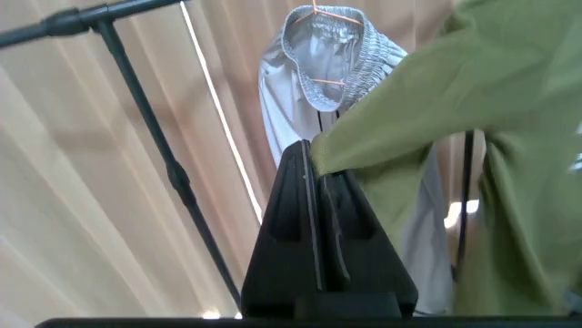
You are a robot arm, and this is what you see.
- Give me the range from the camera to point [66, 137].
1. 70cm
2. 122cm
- 1
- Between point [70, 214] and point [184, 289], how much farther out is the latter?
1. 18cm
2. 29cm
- 2
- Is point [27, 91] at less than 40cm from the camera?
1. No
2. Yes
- 1
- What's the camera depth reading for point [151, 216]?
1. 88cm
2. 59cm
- 1
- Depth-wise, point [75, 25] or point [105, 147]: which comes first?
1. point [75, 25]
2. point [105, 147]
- 1
